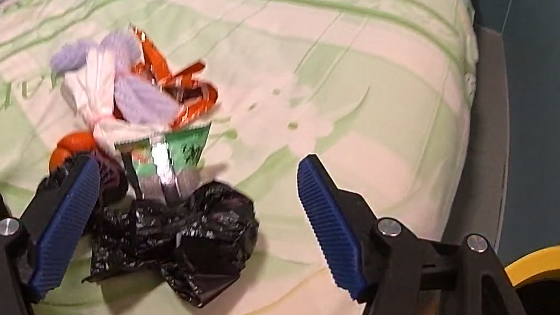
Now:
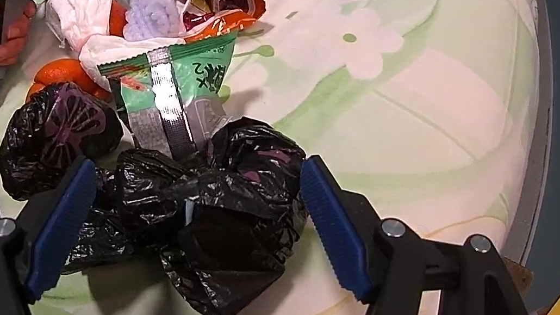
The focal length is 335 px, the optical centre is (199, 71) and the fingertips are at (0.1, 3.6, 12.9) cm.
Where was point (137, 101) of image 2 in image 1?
[144, 170]
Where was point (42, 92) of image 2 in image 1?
[67, 156]
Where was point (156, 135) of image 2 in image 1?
[157, 193]
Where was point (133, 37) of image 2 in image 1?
[132, 118]
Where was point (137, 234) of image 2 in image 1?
[144, 253]
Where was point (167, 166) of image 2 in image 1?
[164, 210]
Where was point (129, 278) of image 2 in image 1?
[135, 285]
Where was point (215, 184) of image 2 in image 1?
[196, 222]
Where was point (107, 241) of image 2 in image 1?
[119, 260]
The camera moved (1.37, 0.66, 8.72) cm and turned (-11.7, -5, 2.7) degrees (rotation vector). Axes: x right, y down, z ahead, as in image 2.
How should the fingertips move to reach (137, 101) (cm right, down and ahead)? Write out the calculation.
In image 1: (144, 170)
Lens distortion: small
With the camera's turn undone = (144, 170) rotated by (11.7, 5, -2.7) degrees = (178, 100)
Shift in x = 178 - 137 = 41 px
Pixels from centre = 178 - 199 = -21 px
Depth = (focal length * move right - pixels from centre * move ahead) / shift = (335 * 1.37 - (-21) * 8.72) / 41 = (458.95 - (-183.12)) / 41 = 642.07 / 41 = 15.7 cm
Right of the camera = (x - centre x) * depth / focal length = (137 - 199) * 15.7 / 335 = -2.9 cm
Down from the camera = (y - centre y) * depth / focal length = (101 - 71) * 15.7 / 335 = 1.4 cm
From the fingertips = (right, down, depth) - fingertips = (-2.9, 1.4, 15.7) - (0.1, 3.6, 12.9) = (-3.0, -2.2, 2.8) cm
Is that point where the fingertips would close? no
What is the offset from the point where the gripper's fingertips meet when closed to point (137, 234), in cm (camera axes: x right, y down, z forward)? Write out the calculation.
In image 1: (144, 253)
Lens distortion: too large to triangulate
Depth by eye: about 12.6 cm
Right of the camera: about -2.6 cm
Down from the camera: about 6.8 cm
From the fingertips = (right, down, depth) - fingertips = (-2.6, 6.8, 12.6) - (0.1, 3.6, 12.9) = (-2.7, 3.2, -0.3) cm
Is that point where the fingertips would close? no
